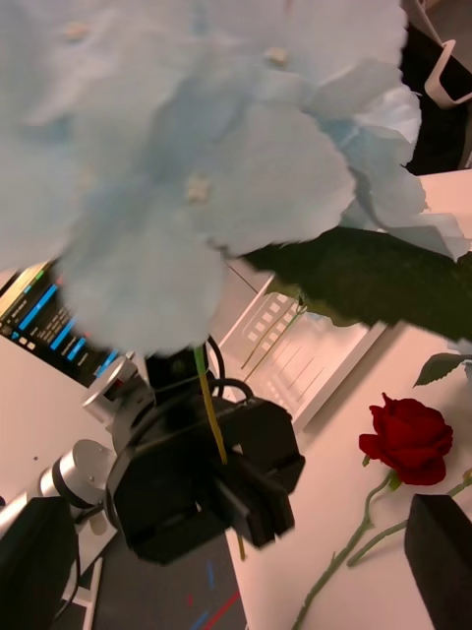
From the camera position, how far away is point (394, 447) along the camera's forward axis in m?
0.397

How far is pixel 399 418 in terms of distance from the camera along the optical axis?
1.318 ft

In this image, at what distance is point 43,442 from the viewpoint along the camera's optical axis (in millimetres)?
2405

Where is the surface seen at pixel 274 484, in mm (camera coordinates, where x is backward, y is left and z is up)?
(-183, -21, -80)

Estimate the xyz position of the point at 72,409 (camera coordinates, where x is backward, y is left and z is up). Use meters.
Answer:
(-2.393, 0.987, -0.582)

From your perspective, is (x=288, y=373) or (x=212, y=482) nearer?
(x=212, y=482)

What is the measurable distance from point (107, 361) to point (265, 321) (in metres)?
1.200

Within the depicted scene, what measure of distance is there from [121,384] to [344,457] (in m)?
0.324

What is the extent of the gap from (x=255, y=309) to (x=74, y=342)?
48.27 inches

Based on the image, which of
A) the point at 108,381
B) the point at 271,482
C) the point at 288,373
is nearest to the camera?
the point at 271,482

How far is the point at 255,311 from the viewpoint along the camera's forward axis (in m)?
0.808

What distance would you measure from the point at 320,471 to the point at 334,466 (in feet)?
0.085

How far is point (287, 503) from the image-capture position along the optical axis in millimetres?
177

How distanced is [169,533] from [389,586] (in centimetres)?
28.5

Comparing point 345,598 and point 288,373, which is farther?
point 288,373

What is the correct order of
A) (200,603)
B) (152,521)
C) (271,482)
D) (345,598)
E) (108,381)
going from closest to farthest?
(271,482) → (152,521) → (108,381) → (345,598) → (200,603)

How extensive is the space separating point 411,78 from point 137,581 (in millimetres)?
2751

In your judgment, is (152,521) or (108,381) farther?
(108,381)

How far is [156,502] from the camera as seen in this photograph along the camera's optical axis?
21.2 centimetres

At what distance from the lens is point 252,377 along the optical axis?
2.548ft

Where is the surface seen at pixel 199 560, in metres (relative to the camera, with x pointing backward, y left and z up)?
(-1.887, 0.157, -1.203)

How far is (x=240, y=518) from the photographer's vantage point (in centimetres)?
17.7

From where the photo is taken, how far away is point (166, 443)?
8.49 inches
